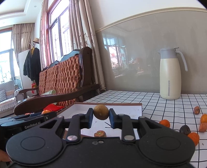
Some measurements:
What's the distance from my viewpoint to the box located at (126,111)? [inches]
15.1 in, roughly.
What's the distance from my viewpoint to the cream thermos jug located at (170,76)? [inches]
15.4 in, roughly.
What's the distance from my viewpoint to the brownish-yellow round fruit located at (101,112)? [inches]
4.9 in, roughly.
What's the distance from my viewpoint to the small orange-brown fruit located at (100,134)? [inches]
10.1 in, roughly.
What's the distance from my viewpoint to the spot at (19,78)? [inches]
89.8 in, roughly.
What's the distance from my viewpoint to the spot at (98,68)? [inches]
32.6 in, roughly.
